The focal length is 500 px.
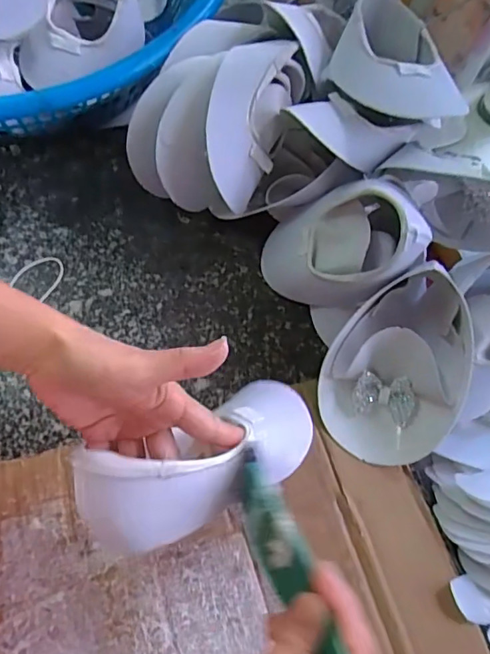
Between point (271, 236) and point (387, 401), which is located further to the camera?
point (271, 236)

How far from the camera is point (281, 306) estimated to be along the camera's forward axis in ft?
1.552

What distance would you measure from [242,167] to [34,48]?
0.820 ft

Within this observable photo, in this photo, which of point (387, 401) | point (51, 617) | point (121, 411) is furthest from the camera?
point (387, 401)

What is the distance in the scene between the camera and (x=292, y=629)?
233 millimetres

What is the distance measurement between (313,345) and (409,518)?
0.163 m

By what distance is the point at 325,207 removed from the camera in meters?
0.447

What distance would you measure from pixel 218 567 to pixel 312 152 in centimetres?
39.3

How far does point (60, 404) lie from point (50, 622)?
0.163 metres

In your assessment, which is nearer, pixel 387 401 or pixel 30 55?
pixel 387 401

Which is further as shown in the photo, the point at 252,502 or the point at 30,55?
the point at 30,55

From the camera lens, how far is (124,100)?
550 mm

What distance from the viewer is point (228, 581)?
0.361m

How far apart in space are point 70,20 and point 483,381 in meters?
0.572

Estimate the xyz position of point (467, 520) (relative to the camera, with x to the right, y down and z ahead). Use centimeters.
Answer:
(17.0, 14.8, 38.4)

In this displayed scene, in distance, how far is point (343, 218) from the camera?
440mm

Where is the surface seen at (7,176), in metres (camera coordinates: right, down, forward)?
(-0.243, -0.154, 0.511)

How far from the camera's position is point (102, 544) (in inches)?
14.49

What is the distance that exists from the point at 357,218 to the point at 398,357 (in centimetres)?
12.7

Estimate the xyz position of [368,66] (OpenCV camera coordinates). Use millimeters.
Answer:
(108, -228, 438)

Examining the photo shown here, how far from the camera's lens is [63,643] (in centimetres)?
33.8

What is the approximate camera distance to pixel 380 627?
1.175ft

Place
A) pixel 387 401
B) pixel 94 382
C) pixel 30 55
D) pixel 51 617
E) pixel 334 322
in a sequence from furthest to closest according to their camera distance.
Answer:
pixel 30 55 > pixel 334 322 > pixel 387 401 > pixel 51 617 > pixel 94 382
